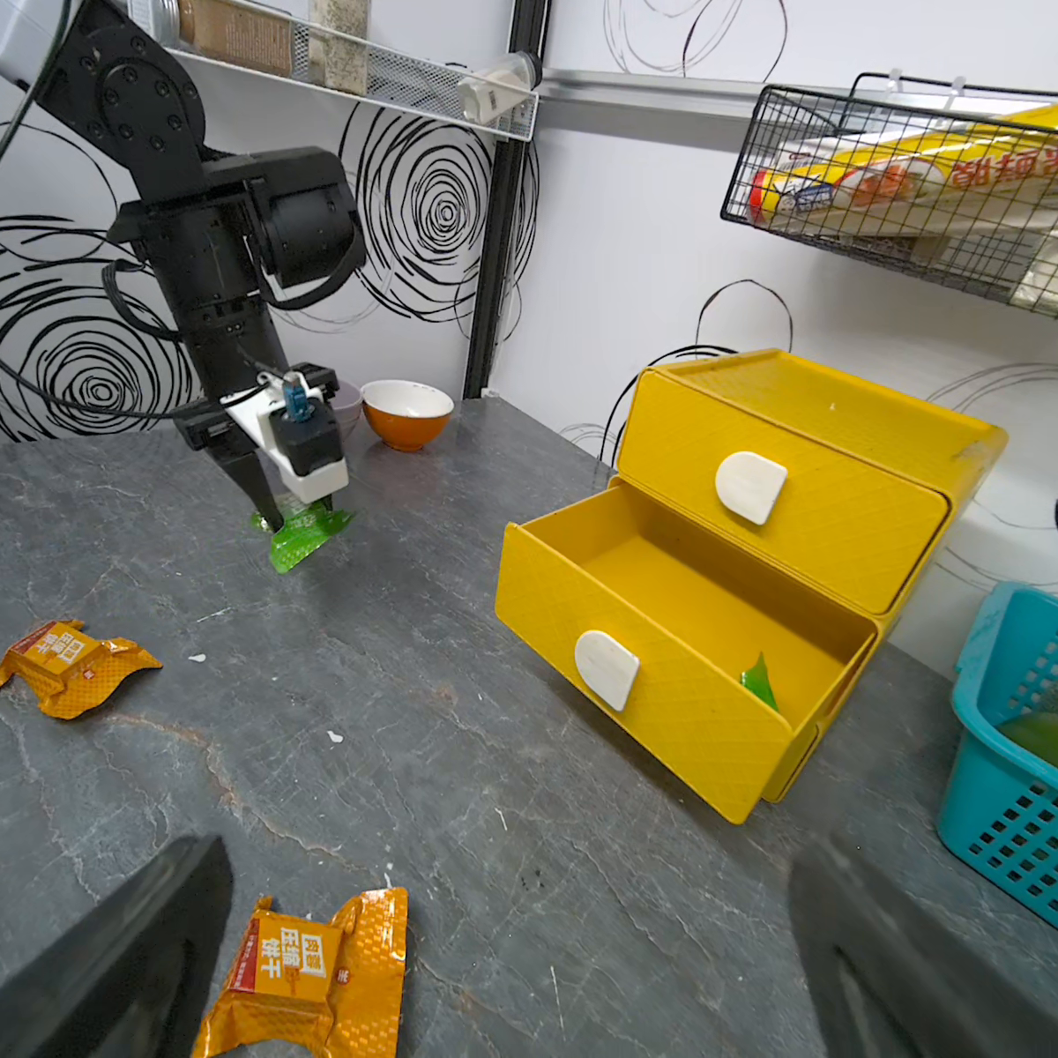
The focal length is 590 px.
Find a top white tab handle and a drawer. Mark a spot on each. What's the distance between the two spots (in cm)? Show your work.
Top white tab handle: pixel (746, 479), depth ≈ 34.7 cm
Drawer: pixel (839, 519), depth ≈ 32.5 cm
Difference across the image ≈ 4.8 cm
Depth difference = 34.7 − 32.5 = 2.2 cm
Total distance = √(difference across the image² + depth difference²) = √(4.8² + 2.2²) = 5.3 cm
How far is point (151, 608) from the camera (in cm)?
44.2
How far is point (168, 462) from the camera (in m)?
0.62
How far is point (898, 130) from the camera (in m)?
0.40
